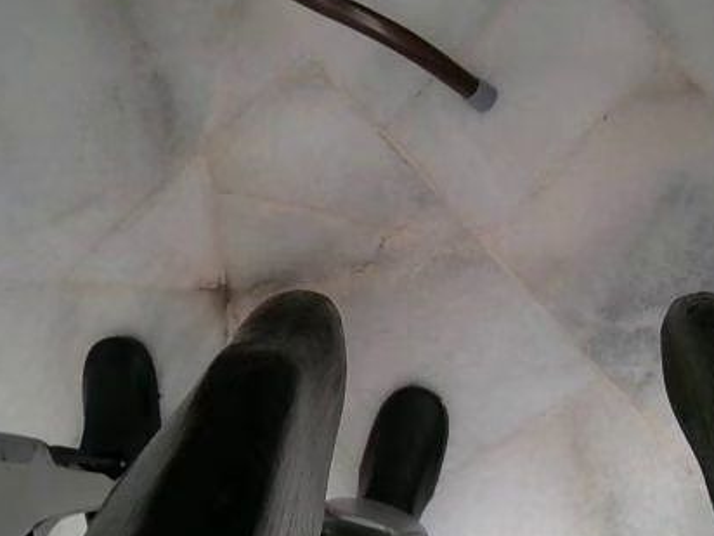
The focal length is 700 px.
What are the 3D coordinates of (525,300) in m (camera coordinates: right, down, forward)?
(0.162, 0.032, 0.654)

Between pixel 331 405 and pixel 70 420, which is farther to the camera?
pixel 70 420

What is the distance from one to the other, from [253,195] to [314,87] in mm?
123

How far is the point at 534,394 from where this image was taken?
2.121 feet

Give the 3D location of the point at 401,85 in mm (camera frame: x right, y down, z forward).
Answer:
(45, -180, 690)

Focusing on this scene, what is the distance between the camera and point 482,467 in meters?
0.649

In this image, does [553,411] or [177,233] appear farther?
[177,233]

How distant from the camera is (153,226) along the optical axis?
71.7cm

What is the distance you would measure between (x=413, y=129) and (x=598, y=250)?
21.4 cm

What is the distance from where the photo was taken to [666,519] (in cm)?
62.1

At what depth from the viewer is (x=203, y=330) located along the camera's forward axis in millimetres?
700

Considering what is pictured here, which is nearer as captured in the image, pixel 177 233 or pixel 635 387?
pixel 635 387

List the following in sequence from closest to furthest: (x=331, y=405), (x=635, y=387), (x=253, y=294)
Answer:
1. (x=331, y=405)
2. (x=635, y=387)
3. (x=253, y=294)

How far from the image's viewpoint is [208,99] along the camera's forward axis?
2.360 feet

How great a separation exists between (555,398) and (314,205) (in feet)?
0.974

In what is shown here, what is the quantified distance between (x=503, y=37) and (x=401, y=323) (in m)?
0.299

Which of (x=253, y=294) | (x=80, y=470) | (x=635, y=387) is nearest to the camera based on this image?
(x=80, y=470)

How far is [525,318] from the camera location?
65.3cm

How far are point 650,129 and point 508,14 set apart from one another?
0.587 ft

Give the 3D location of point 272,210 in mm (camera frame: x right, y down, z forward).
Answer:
(-82, -56, 700)

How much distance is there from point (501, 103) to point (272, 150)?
231mm

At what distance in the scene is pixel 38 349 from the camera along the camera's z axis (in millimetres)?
725

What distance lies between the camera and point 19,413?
0.722 metres
